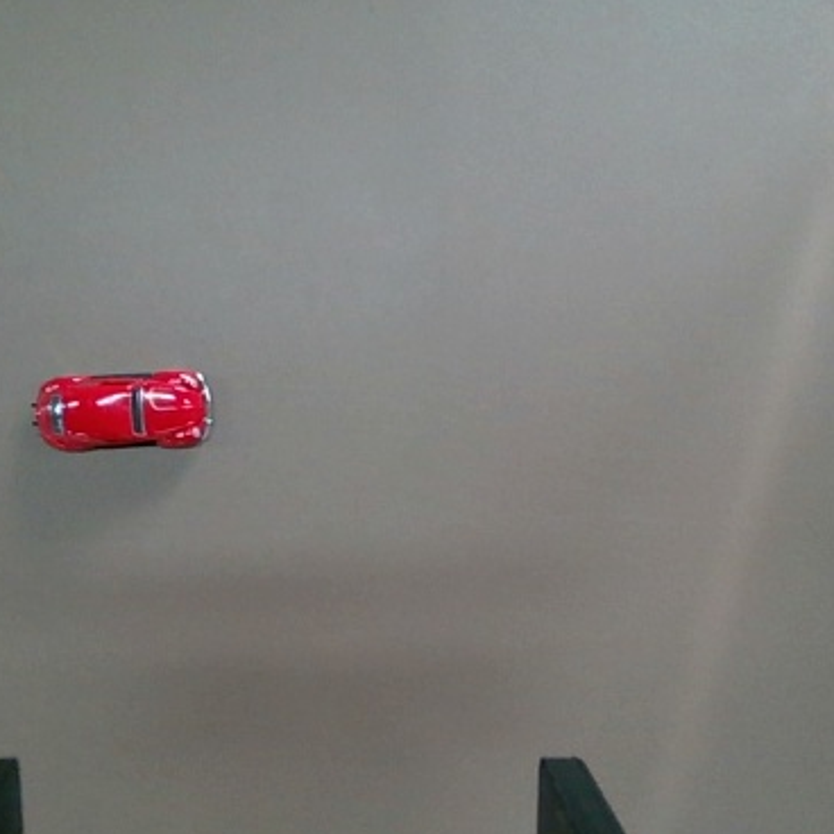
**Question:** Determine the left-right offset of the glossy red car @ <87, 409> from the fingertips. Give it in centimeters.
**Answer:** My estimate is 14.3 cm to the left.

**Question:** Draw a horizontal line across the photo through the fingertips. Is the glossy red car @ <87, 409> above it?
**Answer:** Yes.

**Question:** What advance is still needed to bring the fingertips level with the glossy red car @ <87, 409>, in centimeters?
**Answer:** Roughly 37.4 cm ahead of the tips.

